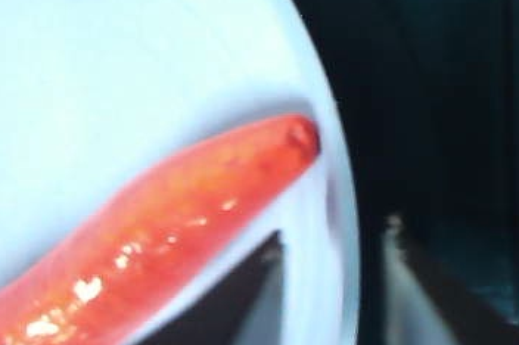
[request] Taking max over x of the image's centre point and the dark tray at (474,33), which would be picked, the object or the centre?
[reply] The object.
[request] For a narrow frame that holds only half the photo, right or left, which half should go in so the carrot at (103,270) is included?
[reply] Left.
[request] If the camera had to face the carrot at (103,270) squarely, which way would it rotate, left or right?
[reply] Left.
